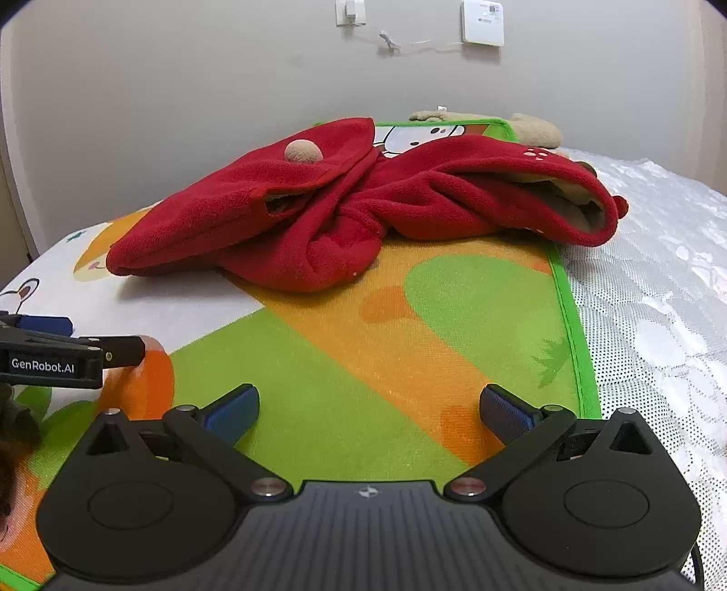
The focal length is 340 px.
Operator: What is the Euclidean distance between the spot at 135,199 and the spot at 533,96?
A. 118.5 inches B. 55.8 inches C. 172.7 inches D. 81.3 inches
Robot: B. 55.8 inches
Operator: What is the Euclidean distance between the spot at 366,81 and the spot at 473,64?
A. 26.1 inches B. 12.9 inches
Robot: B. 12.9 inches
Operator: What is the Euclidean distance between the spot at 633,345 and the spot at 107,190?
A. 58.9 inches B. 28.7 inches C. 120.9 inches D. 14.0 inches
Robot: A. 58.9 inches
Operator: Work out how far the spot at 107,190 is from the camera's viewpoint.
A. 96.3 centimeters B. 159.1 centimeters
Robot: A. 96.3 centimeters
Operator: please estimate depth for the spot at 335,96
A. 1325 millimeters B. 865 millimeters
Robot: B. 865 millimeters
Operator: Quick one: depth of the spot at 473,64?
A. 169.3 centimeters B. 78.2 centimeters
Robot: B. 78.2 centimeters
